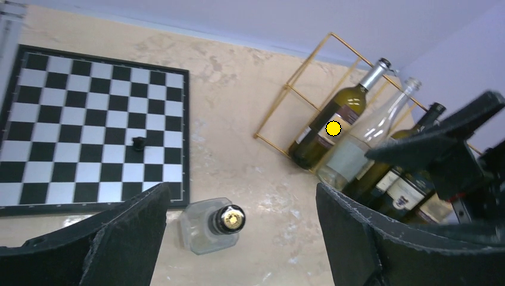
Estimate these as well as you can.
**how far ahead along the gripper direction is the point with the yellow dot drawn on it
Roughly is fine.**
0.32 metres

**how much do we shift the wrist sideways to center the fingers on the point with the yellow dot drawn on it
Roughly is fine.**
Right by 0.18 metres

